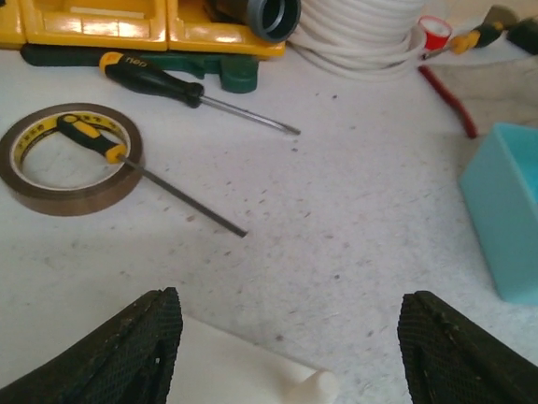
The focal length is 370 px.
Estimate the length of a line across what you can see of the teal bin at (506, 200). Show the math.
True size ≈ 15.1 cm
Edge pixels: (522, 127), (522, 303)
Apparent size = 303 − 127 = 176 px
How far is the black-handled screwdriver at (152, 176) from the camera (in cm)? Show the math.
True size ≈ 17.3 cm
Edge pixels: (57, 117), (246, 234)
Apparent size = √((246 − 57)² + (234 − 117)²) = 222 px
Distance from the camera = focal length × true size / apparent size = 370 × 17.3 / 222 = 28.8 cm
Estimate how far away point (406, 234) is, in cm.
31.4
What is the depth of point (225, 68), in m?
0.365
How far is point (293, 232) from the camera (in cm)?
29.2
